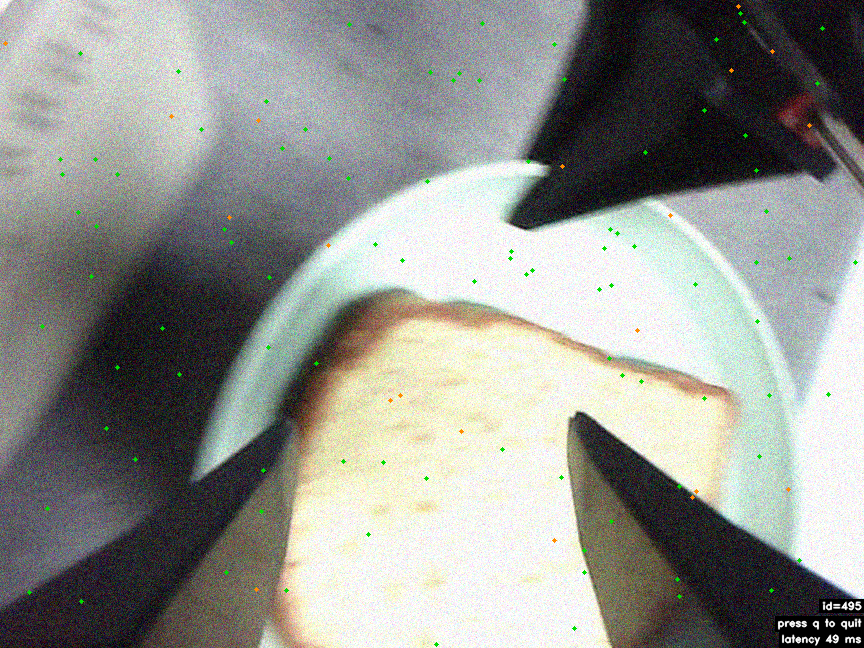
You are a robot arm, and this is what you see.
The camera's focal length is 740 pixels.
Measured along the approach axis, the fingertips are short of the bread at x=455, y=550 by 1.7 inches.
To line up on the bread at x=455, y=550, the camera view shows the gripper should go down.
